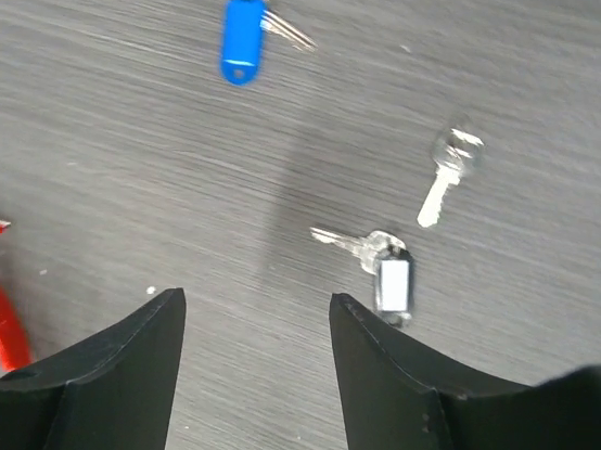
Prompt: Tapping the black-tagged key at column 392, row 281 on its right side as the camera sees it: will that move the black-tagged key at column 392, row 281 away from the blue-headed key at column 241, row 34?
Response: no

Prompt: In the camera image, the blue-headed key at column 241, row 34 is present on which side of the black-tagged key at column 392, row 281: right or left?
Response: left

